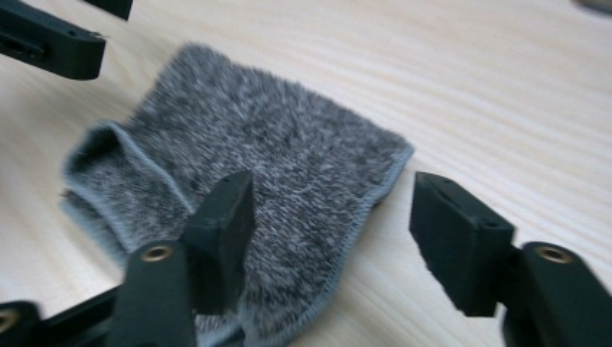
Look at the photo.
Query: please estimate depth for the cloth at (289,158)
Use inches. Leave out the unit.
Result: 6.5
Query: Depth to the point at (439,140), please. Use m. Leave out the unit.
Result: 0.188
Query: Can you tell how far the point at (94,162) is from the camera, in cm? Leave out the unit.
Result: 17.5
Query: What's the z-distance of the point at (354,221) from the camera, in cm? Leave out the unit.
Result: 14.5
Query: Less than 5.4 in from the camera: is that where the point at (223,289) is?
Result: yes
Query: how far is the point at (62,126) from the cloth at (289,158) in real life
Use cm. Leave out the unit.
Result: 18.1
